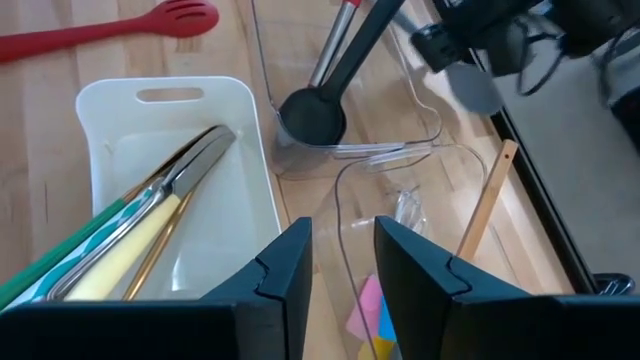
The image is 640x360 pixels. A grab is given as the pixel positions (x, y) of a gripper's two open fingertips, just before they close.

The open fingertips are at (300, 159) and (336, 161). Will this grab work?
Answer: No

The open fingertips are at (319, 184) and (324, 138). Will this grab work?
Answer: Yes

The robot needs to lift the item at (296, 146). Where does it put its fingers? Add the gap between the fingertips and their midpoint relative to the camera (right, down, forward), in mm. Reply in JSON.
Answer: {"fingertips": [[332, 180], [340, 141]], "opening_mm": 43, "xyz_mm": [17, -16, 313]}

